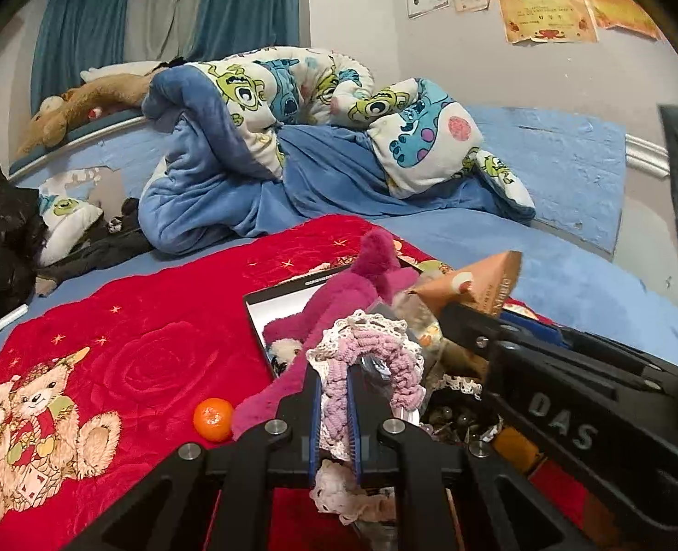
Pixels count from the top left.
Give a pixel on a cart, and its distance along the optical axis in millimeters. No cart visible
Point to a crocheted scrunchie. (368, 350)
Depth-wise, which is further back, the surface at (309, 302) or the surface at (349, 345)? surface at (309, 302)
